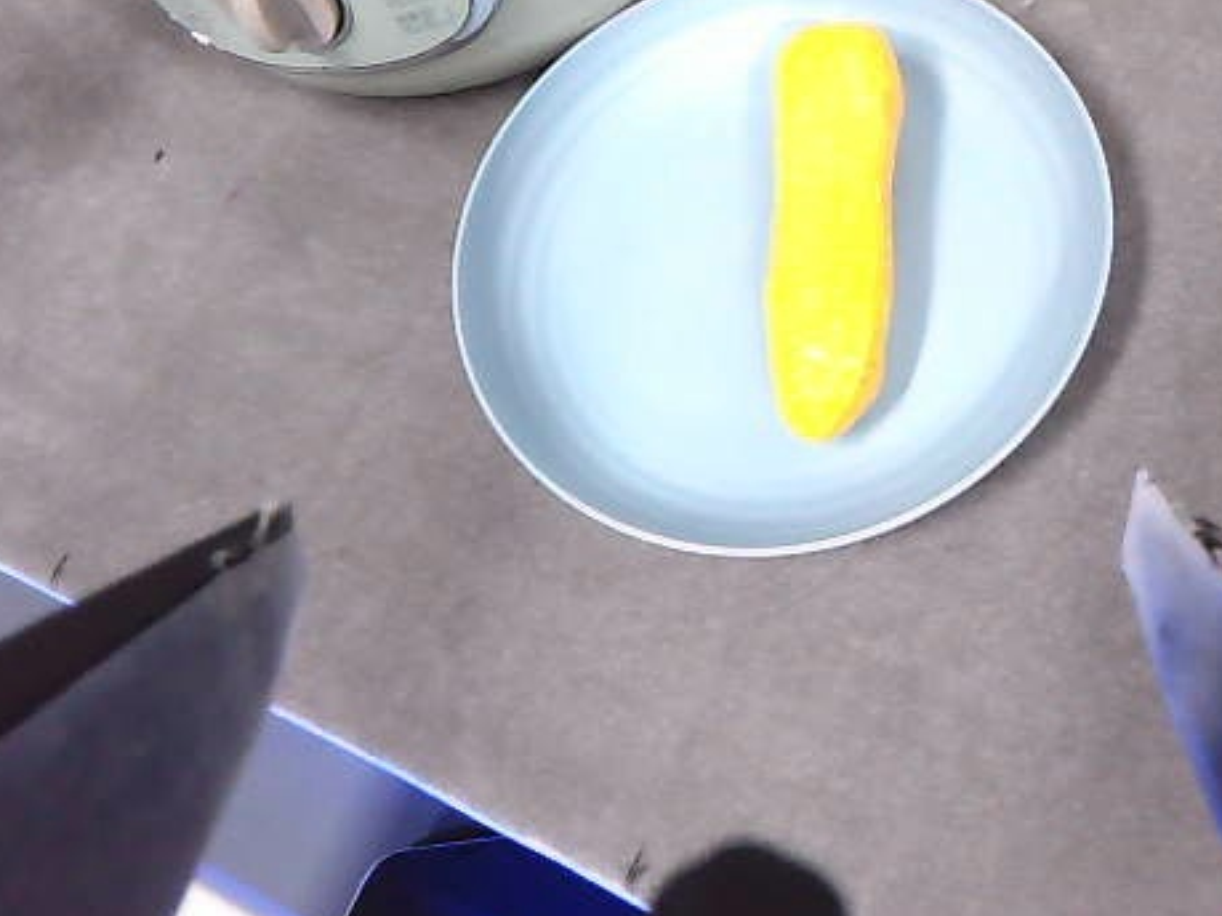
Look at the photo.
If the camera swivels sideways, in which direction, left or right, does the corn get centred before it is lost?
Answer:
Right
If the camera were level and pointing due south, would the corn be toward the west or east?
Answer:
West
